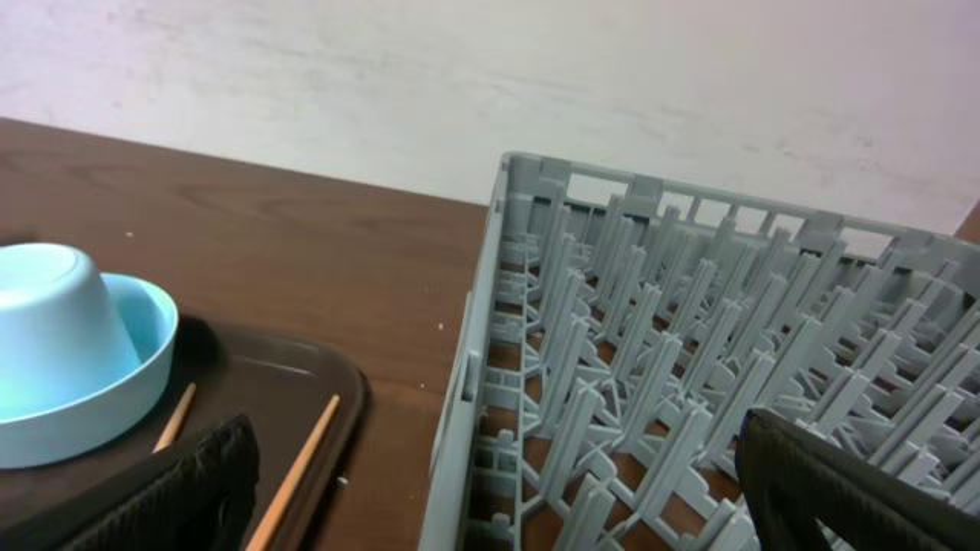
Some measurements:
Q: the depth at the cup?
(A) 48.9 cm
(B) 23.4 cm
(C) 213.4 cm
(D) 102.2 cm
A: (B) 23.4 cm
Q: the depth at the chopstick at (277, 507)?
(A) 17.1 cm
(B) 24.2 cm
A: (B) 24.2 cm
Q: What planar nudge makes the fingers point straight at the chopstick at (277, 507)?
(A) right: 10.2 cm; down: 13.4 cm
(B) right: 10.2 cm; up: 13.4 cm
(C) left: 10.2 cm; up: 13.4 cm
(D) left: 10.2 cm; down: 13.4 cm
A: (D) left: 10.2 cm; down: 13.4 cm
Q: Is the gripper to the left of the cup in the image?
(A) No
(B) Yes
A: (A) No
